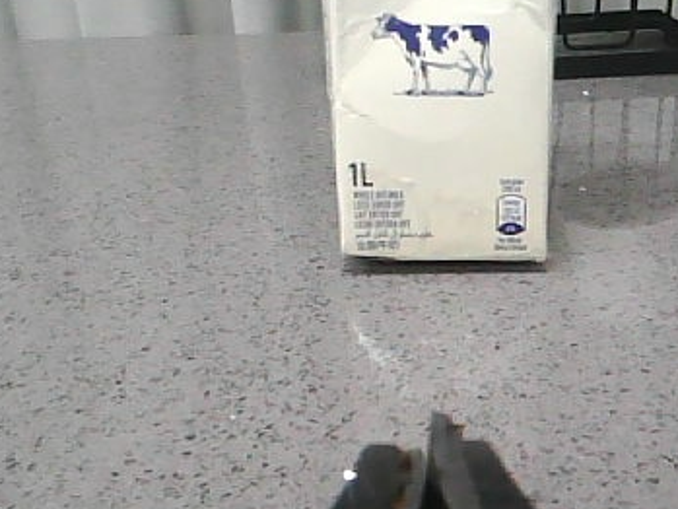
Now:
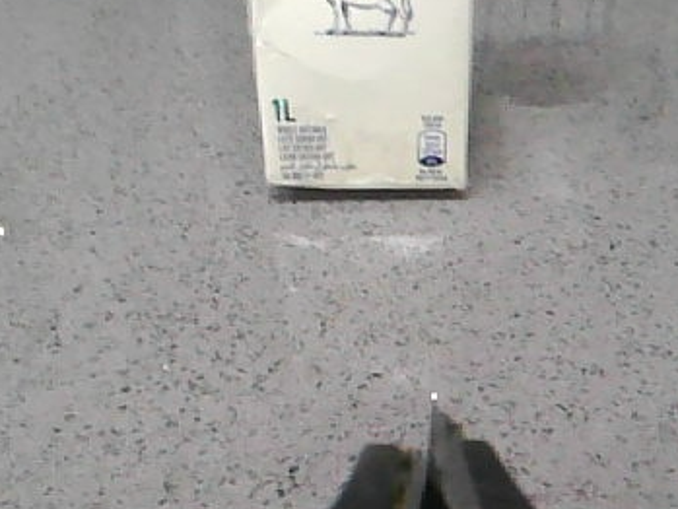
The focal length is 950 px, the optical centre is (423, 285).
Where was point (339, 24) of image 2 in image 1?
[417, 84]
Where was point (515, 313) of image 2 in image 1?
[607, 371]
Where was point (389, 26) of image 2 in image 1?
[468, 85]
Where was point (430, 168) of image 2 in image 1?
[509, 236]
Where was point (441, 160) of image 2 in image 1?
[521, 227]
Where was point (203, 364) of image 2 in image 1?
[272, 414]
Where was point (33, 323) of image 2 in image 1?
[98, 378]
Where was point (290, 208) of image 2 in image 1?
[364, 280]
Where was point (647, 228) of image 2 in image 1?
out of view
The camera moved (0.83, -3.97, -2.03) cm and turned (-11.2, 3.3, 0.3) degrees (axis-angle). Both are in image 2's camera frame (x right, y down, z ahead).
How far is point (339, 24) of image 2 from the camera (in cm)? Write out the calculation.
Match in image 1: (417, 84)
Lens distortion: small
With the camera's turn undone = (417, 84) rotated by (11.2, -3.3, -0.3) degrees = (358, -122)
Shift in y = -122 - 24 = -146 px
Pixels from centre = -122 - 285 = -407 px
Depth = (focal length × move down - pixels from centre × move ahead) / shift = (950 × (-3.97) - (-407) × (-2.03)) / (-146) = (-3771.5 - 826.21) / (-146) = -4597.71 / (-146) = 31.5 cm
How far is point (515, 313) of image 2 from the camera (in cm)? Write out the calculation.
Match in image 1: (607, 371)
Lens distortion: small
With the camera's turn undone = (607, 371) rotated by (11.2, -3.3, -0.3) degrees = (551, 184)
Shift in y = 184 - 313 = -129 px
Pixels from centre = 184 - 285 = -101 px
Depth = (focal length × move down - pixels from centre × move ahead) / shift = (950 × (-3.97) - (-101) × (-2.03)) / (-129) = (-3771.5 - 205.03) / (-129) = -3976.53 / (-129) = 30.8 cm
